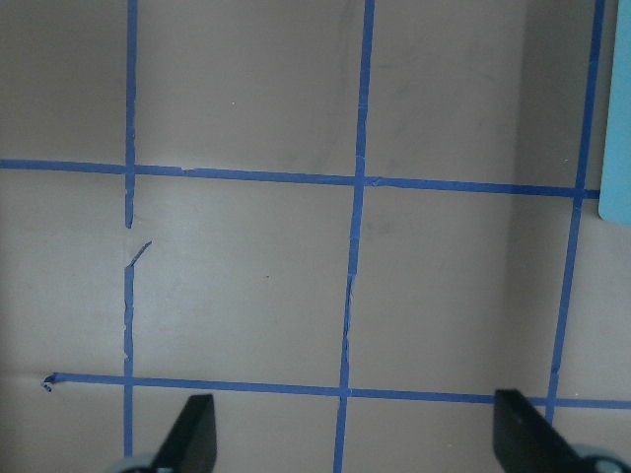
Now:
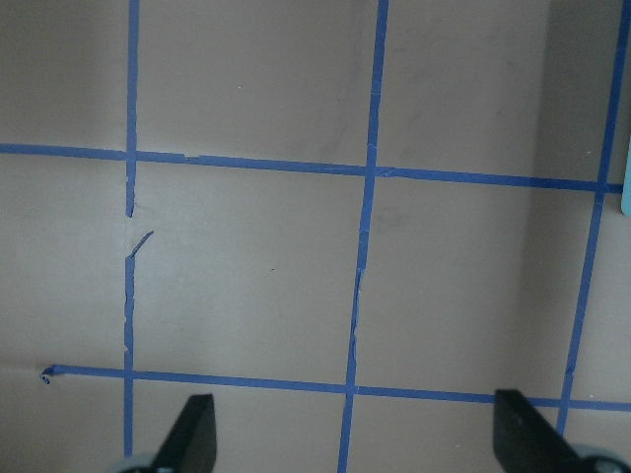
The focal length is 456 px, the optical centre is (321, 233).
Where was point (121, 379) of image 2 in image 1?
[121, 386]
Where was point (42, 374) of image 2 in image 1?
[44, 383]
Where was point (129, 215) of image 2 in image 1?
[128, 226]
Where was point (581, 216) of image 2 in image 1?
[561, 220]
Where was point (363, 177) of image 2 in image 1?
[352, 187]
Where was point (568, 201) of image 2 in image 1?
[548, 207]
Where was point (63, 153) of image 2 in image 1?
[65, 167]
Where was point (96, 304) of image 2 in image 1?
[96, 313]
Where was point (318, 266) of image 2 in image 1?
[311, 273]
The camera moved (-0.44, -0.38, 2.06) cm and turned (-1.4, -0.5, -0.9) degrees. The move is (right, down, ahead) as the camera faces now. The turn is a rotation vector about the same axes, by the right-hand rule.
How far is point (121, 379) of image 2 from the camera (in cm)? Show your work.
Same point in image 1: (121, 386)
Lens distortion: small
Corrected for the turn = (121, 386) rotated by (1.4, 0.5, 0.9) degrees = (125, 370)
Parallax in y = 370 - 379 = -9 px, too small to triangulate
Depth by eye: about 50.7 cm
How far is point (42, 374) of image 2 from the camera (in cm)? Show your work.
Same point in image 1: (44, 383)
Lens distortion: small
Corrected for the turn = (44, 383) rotated by (1.4, 0.5, 0.9) degrees = (49, 366)
Parallax in y = 366 - 374 = -8 px, too small to triangulate
Depth by eye: about 50.6 cm
